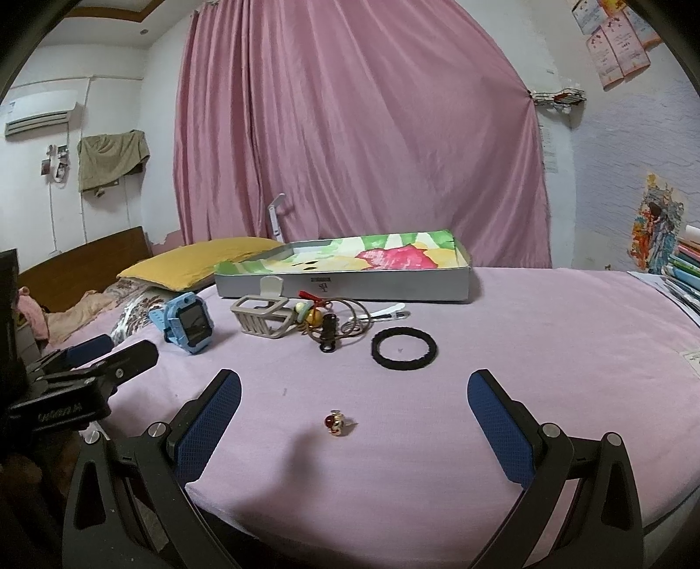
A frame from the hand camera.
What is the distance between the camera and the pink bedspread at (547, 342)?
around 17.8 centimeters
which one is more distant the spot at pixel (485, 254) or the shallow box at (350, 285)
the spot at pixel (485, 254)
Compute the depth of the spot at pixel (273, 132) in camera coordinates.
around 160.8 centimeters
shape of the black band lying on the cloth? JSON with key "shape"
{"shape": "ring"}
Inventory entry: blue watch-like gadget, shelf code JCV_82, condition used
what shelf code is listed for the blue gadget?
Shelf code JCV_82
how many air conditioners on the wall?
There is one air conditioner.
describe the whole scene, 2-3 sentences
A gripper is held over a surface covered in pink cloth, with small items such as a black band, a blue watch-like gadget and a little red and gold trinket on it. A shallow grey box with a colourful print inside sits further back. Behind that are a closed pink curtain, a yellow pillow and a wall-mounted air conditioner.
